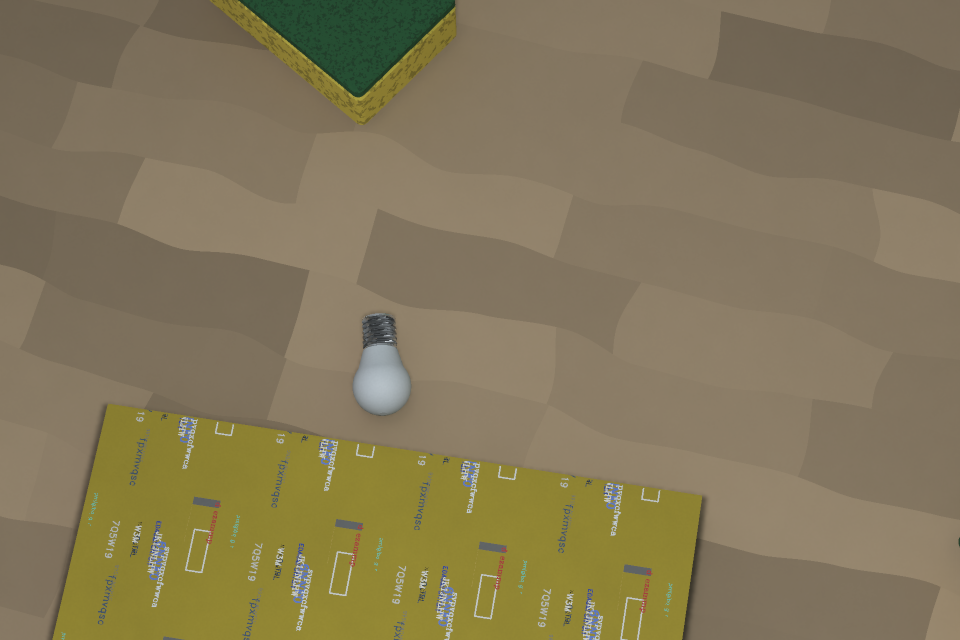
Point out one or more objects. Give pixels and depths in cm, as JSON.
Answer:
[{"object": "bulb", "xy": [381, 368], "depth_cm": 97.2}]

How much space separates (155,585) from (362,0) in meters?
0.259

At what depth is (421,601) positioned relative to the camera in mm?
934

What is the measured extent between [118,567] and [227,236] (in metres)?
0.155

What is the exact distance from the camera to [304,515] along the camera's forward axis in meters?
0.947

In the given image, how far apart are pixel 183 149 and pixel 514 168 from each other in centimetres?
13.9

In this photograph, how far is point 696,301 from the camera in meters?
1.006

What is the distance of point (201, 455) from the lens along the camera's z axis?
956 mm

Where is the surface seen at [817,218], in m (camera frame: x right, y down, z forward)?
(0.139, -0.042, 1.018)

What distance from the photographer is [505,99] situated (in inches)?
40.96

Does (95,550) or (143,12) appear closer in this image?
(95,550)

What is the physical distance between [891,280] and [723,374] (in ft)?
0.266

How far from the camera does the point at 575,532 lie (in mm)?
943

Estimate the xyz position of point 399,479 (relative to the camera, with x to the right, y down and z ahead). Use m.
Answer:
(-0.031, 0.062, 0.952)

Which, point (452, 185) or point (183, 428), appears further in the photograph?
point (452, 185)

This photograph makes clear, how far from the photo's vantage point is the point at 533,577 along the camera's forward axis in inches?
36.88

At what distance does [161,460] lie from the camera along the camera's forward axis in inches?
37.63

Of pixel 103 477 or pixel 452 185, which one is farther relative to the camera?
pixel 452 185
